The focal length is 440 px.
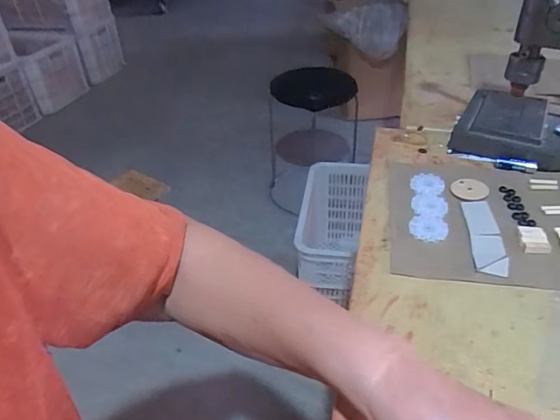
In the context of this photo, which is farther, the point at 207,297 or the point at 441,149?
the point at 441,149

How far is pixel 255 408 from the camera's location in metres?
1.097

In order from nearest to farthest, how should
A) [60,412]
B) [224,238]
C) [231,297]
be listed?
[60,412]
[231,297]
[224,238]

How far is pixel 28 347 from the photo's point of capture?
25.3cm

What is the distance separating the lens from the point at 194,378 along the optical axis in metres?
1.188

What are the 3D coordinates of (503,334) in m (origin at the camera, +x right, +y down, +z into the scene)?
(0.183, 0.102, 0.351)

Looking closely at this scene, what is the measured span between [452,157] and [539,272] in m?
0.215

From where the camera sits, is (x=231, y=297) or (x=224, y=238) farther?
(x=224, y=238)

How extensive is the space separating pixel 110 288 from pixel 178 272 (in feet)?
0.175

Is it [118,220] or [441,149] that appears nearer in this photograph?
[118,220]

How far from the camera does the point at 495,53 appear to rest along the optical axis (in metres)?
0.925

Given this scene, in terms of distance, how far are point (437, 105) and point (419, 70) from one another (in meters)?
0.140

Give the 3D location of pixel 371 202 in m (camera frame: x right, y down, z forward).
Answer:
(0.105, -0.009, 0.501)

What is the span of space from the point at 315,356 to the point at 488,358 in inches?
6.16

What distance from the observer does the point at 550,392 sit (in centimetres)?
30.7

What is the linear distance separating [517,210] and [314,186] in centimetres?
100.5

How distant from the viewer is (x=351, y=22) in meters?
1.917

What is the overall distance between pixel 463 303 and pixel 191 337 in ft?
3.079

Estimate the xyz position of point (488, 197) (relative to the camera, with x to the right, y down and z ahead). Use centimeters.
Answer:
(23.9, -1.4, 49.2)

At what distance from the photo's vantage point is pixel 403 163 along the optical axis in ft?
1.854

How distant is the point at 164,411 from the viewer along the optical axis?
110.0cm

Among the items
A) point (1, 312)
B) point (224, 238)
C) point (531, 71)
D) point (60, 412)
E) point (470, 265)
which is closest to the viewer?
point (1, 312)

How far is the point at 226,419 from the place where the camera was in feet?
3.553
